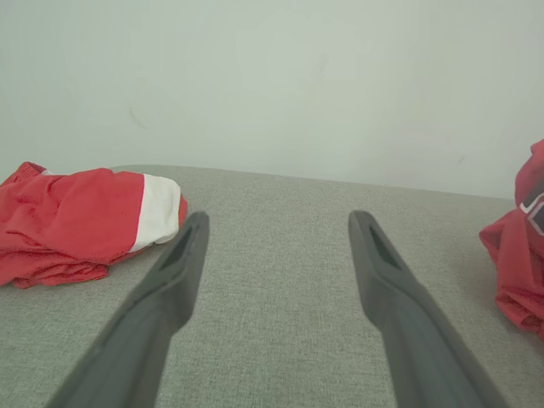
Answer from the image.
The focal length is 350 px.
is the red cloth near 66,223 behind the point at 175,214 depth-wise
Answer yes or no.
no
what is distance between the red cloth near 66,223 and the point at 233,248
13.7 centimeters
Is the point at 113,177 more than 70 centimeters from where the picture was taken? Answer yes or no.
no
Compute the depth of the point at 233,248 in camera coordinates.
It's roughly 31.5 centimeters from the lens.
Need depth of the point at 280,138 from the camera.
Roughly 61.8 centimeters from the viewpoint.
